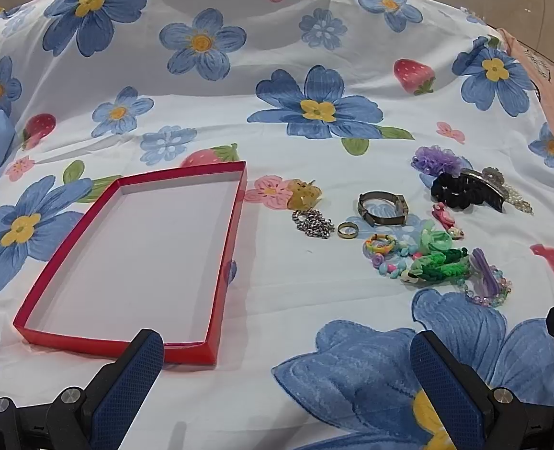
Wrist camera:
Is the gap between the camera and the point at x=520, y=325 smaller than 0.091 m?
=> Nope
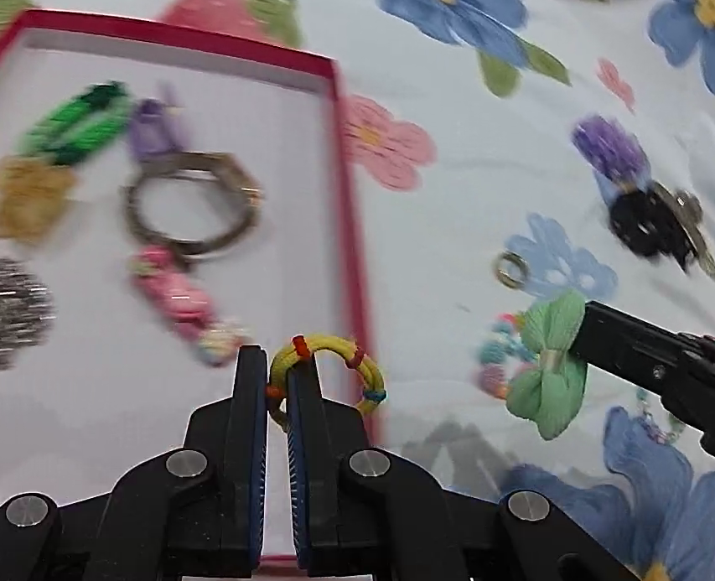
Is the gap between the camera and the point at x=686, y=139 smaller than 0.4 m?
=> Nope
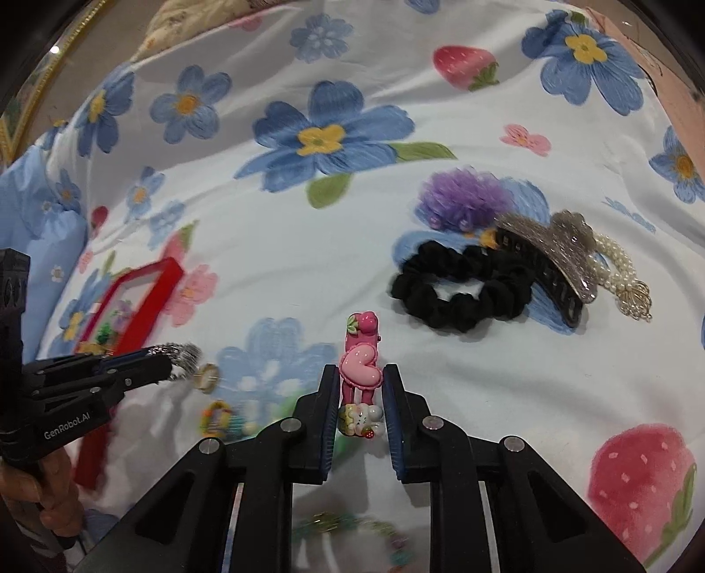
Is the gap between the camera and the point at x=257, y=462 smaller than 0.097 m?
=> Yep
